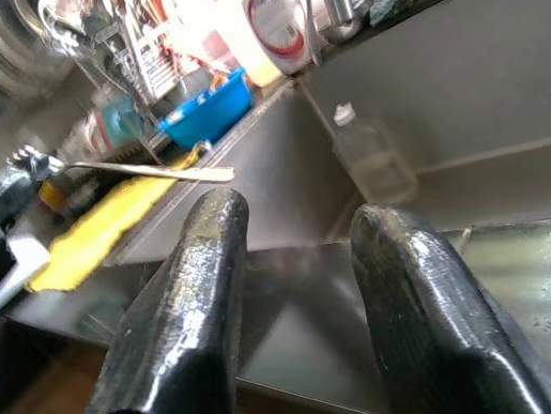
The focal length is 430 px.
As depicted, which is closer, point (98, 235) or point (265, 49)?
point (98, 235)

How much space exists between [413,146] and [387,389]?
594 mm

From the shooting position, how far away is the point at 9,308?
0.55m

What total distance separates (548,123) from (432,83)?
141 millimetres

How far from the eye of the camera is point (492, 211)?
49.9 centimetres

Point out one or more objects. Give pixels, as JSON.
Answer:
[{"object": "fork", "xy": [128, 169]}]

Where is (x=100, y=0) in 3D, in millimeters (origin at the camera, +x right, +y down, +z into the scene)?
(-273, -321, 664)

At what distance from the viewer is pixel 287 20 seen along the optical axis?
609 mm

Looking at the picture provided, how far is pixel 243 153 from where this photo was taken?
576 millimetres

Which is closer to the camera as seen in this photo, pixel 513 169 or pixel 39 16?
pixel 513 169

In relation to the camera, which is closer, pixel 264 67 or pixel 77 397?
pixel 77 397

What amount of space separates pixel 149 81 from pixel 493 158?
53.5 cm

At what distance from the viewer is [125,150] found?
78.5 cm

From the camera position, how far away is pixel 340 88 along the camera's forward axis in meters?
0.63

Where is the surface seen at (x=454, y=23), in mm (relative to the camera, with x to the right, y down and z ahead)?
(204, -210, 493)

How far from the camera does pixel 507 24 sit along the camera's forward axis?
1.525ft

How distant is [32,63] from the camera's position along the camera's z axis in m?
0.80

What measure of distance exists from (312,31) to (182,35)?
27.1 cm
